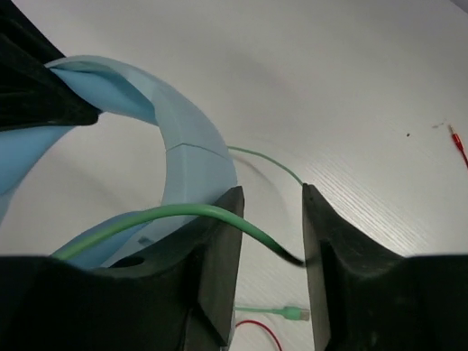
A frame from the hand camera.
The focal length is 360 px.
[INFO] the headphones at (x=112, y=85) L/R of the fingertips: Left
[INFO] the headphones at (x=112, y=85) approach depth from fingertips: 5.1 cm
